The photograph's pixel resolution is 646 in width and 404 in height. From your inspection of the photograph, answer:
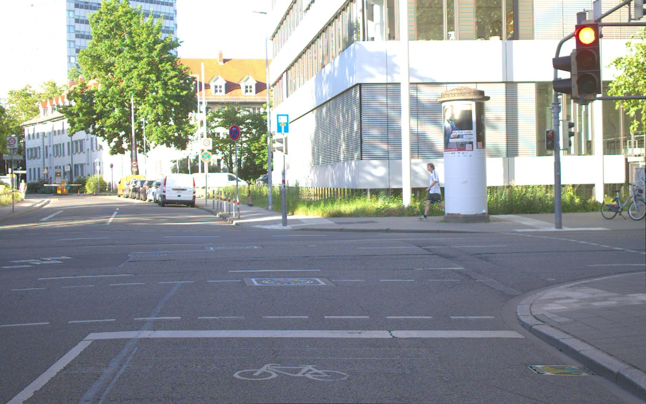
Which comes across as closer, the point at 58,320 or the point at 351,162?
the point at 58,320

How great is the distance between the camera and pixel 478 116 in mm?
36046

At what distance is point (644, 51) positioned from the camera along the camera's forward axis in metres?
38.7

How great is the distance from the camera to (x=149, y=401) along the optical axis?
802 cm

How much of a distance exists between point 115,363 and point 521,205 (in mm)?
31601

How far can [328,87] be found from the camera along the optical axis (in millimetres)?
60227

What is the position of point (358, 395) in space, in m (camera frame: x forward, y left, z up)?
(8.37, -0.27, -1.42)

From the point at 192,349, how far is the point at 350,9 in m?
42.9

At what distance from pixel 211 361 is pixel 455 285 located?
7127mm

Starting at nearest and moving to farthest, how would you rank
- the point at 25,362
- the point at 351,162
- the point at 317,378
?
1. the point at 317,378
2. the point at 25,362
3. the point at 351,162

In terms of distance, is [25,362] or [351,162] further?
[351,162]

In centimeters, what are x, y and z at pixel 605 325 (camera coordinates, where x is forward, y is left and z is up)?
(1173, -290, -128)

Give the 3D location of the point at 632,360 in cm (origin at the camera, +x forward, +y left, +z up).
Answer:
(962, -260, -135)

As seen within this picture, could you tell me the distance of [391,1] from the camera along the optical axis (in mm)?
47785

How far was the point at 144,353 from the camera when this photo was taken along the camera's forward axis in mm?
10101

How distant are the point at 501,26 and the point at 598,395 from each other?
45526 mm

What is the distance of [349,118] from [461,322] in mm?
41245

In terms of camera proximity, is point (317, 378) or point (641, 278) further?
point (641, 278)

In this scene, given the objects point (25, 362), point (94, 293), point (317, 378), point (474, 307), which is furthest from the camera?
point (94, 293)

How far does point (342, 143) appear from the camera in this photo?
56.3 m

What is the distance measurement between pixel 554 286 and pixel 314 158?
53088 millimetres

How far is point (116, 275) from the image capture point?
60.3ft

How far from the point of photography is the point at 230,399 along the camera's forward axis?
8121mm
